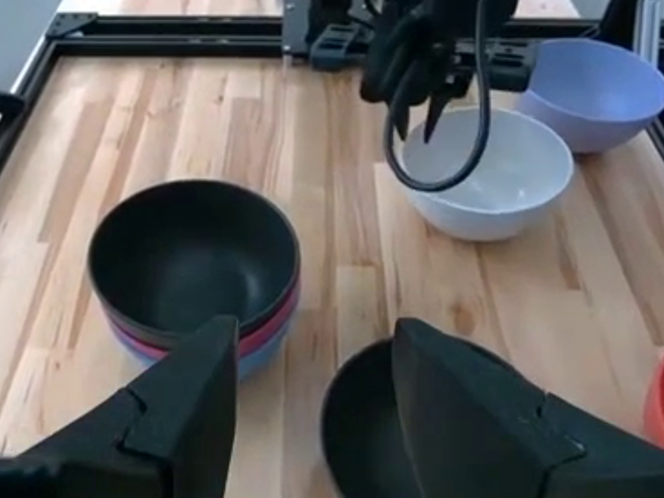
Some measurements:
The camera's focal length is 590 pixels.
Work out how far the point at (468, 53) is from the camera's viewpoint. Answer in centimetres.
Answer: I'd say 45.2 centimetres.
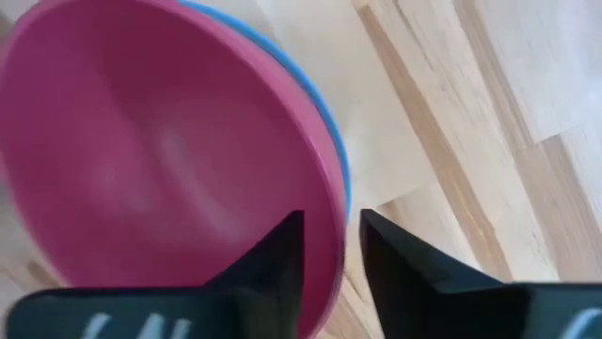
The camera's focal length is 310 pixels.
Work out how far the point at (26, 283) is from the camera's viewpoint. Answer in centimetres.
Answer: I'd say 27.0 centimetres.
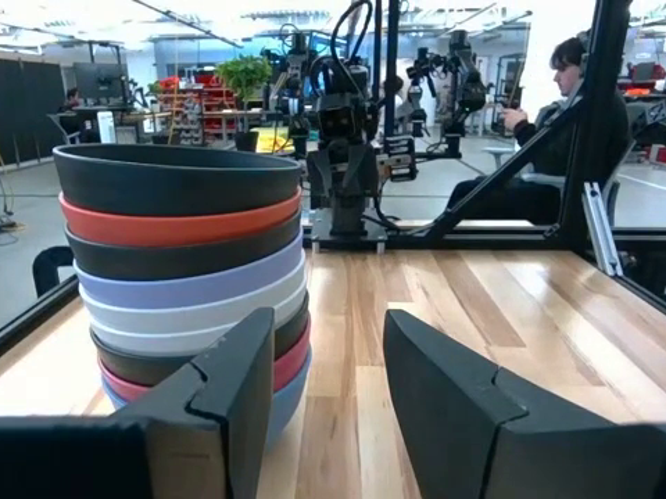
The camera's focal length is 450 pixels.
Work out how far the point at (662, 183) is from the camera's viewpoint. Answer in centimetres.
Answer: I'd say 435.2 centimetres.
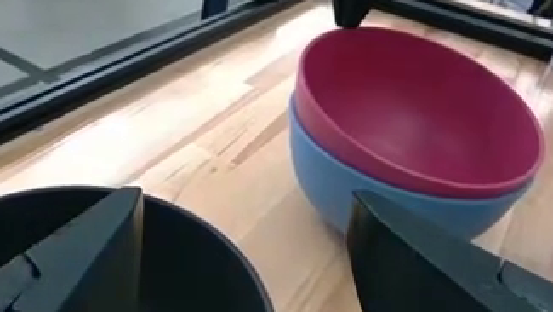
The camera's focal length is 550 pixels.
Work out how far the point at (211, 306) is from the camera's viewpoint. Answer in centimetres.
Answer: I'd say 24.7 centimetres.
